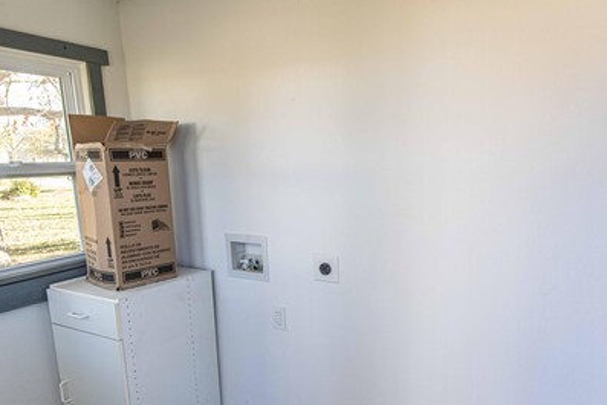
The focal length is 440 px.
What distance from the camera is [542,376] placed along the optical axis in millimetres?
1453

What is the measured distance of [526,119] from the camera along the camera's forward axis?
1422 millimetres

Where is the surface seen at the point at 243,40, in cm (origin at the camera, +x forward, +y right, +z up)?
(208, -25, 71)

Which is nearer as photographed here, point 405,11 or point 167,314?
point 405,11

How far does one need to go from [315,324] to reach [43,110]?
5.40 ft

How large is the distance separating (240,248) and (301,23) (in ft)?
3.55

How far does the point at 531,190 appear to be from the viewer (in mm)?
1430

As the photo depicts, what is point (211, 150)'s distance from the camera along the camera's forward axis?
2.26 meters

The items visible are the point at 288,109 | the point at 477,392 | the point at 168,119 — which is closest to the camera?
the point at 477,392

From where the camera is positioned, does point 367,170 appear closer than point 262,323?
Yes

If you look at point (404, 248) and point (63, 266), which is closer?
point (404, 248)

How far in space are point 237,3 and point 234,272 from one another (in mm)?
1252

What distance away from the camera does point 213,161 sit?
2261 mm

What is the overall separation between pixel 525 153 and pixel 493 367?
2.66 feet

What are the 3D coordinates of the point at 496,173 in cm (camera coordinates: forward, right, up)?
(149, 69, 10)

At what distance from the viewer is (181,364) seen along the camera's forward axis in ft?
7.10

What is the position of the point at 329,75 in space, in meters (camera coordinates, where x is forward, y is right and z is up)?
(1.84, 0.12, 0.51)

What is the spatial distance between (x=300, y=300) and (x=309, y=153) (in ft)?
2.24

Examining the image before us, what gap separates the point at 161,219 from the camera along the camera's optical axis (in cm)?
219

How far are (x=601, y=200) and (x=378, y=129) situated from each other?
833 millimetres

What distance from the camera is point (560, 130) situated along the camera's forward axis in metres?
1.37

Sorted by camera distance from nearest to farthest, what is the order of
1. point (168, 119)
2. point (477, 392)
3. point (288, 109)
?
point (477, 392) < point (288, 109) < point (168, 119)

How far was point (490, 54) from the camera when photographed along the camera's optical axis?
1.48 m
